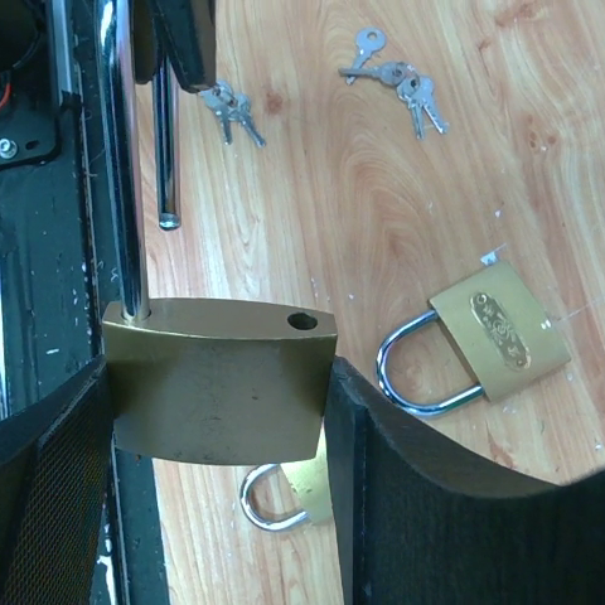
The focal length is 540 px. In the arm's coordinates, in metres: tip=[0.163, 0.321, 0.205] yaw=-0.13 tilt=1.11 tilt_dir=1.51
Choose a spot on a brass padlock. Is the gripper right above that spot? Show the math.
Brass padlock: pixel (501, 333)
Going straight down, the gripper lands at: (224, 370)
Gap right in the picture: about 0.126 m
Gap up in the picture: about 0.039 m
Picture right, in the arm's axes = (cos(yaw), sin(yaw)) = (cos(-0.13), sin(-0.13)) = (0.992, -0.130)
Picture up, in the arm's axes = (-sin(yaw), cos(yaw)) = (0.130, 0.992)
Move = gap right * picture right + gap up * picture up = 0.126 * (0.992, -0.130) + 0.039 * (0.130, 0.992) = (0.130, 0.022) m
Target = tip + move = (0.163, 0.321) + (0.130, 0.022) = (0.293, 0.343) m
Distance to move = sqrt(0.130^2 + 0.022^2) = 0.132 m
Lined up (within 0.02 m)? 0.132 >= 0.02, so no
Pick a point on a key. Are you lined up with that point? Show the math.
Key: pixel (390, 72)
Going straight down, the gripper lands at: (224, 370)
Gap right in the picture: about 0.077 m
Gap up in the picture: about 0.214 m
Picture right, in the arm's axes = (cos(yaw), sin(yaw)) = (cos(-0.13), sin(-0.13)) = (0.992, -0.130)
Picture up, in the arm's axes = (-sin(yaw), cos(yaw)) = (0.130, 0.992)
Move = gap right * picture right + gap up * picture up = 0.077 * (0.992, -0.130) + 0.214 * (0.130, 0.992) = (0.104, 0.202) m
Target = tip + move = (0.163, 0.321) + (0.104, 0.202) = (0.267, 0.523) m
Distance to move = sqrt(0.104^2 + 0.202^2) = 0.227 m
Lined up (within 0.02 m)? 0.227 >= 0.02, so no
